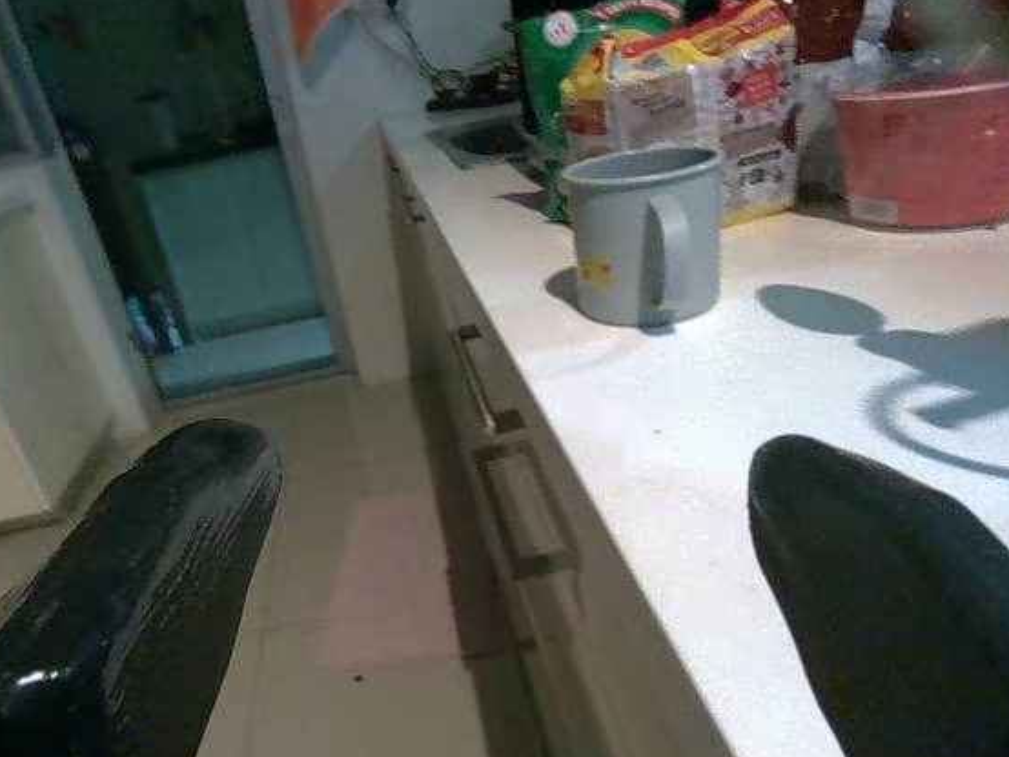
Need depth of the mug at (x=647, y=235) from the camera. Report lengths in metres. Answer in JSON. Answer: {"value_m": 0.368}
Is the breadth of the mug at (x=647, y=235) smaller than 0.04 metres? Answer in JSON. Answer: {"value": false}
